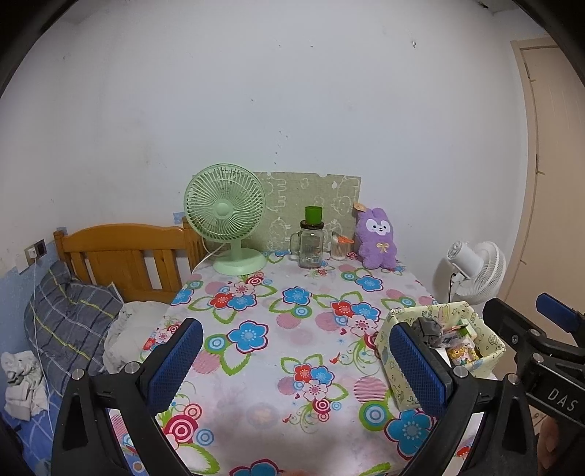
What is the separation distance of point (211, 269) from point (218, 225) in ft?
0.63

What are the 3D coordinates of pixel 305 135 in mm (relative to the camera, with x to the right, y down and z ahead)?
(34, -397, 670)

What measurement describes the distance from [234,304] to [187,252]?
0.37 m

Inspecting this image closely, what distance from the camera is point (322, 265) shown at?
0.72 meters

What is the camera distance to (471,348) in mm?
274

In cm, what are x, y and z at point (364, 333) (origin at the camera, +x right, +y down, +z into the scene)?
(14.6, 16.1, 43.6)

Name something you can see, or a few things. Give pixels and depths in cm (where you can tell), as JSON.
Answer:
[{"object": "grey cloth", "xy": [427, 327], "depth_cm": 31.9}, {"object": "flowered counter", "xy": [278, 329], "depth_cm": 44.8}, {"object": "green fan", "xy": [226, 219], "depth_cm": 54.0}, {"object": "jar", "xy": [310, 245], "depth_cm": 67.6}, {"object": "yellow box", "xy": [396, 380], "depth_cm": 28.3}, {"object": "bed", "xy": [73, 322]}]

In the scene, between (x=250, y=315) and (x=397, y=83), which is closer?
(x=250, y=315)

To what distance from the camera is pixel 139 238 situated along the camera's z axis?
28.84 inches

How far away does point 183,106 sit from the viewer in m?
0.59

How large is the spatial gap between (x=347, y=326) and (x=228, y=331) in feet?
0.82

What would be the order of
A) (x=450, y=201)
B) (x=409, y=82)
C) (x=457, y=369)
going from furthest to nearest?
1. (x=450, y=201)
2. (x=409, y=82)
3. (x=457, y=369)

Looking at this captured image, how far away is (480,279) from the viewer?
653 mm

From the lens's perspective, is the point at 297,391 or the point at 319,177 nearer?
the point at 297,391

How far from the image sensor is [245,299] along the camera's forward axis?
21.35 inches

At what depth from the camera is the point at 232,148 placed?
2.203 ft

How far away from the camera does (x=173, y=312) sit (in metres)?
0.47

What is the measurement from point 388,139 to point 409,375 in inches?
32.01
